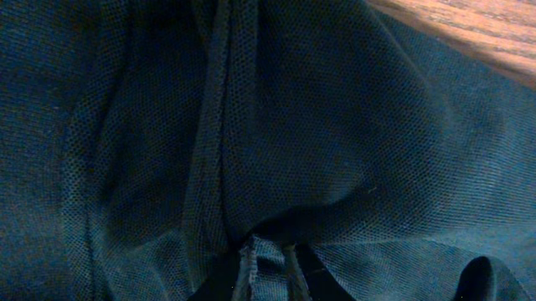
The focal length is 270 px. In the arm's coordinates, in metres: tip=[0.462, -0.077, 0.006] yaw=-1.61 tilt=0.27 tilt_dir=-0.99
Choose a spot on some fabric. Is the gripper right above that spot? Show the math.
Fabric: at (216, 121)
Going straight down, the gripper lands at: (267, 247)
Offset right in the picture ~ -0.016 m
Offset up in the picture ~ 0.044 m
Picture right, in the arm's axes = (cos(yaw), sin(yaw)) = (cos(-1.61), sin(-1.61)) = (-0.039, -0.999)
Picture up, in the arm's axes = (-sin(yaw), cos(yaw)) = (0.999, -0.039)
Move = offset right * picture right + offset up * picture up = -0.016 * (-0.039, -0.999) + 0.044 * (0.999, -0.039) = (0.045, 0.014) m
Target = tip + move = (0.462, -0.077) + (0.045, 0.014) = (0.507, -0.063) m
Length of the move = sqrt(0.045**2 + 0.014**2) = 0.047 m
Lined up (within 0.02 m)? 0.047 >= 0.02, so no
